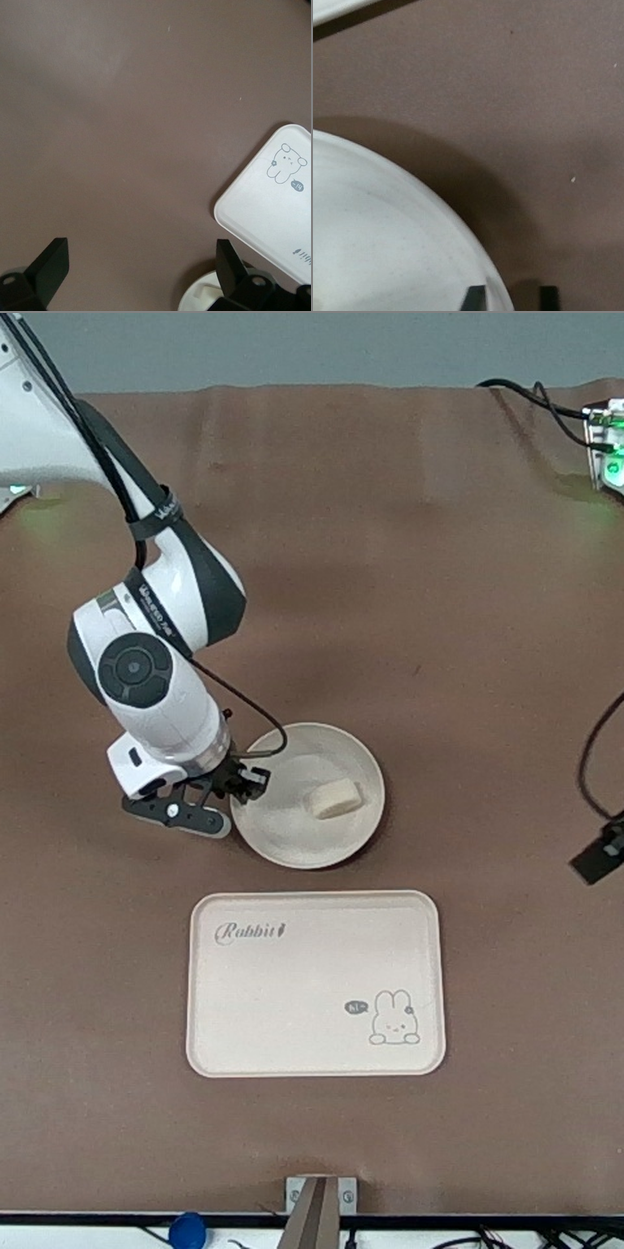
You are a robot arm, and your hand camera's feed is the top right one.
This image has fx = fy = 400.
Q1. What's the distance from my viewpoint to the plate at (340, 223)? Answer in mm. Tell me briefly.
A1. From where the picture was taken, the plate at (340, 223) is about 184 millimetres away.

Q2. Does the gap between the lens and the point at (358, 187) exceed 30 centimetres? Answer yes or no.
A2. No.

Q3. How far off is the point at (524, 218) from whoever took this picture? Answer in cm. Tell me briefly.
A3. The point at (524, 218) appears at a camera distance of 16.9 centimetres.

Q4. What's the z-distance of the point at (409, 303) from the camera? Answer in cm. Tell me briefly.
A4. The z-distance from the camera to the point at (409, 303) is 18.2 centimetres.

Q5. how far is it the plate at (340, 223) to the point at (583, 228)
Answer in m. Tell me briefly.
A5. As the crow flies, the plate at (340, 223) to the point at (583, 228) is 0.104 metres.

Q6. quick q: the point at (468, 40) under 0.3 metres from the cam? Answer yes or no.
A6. Yes.

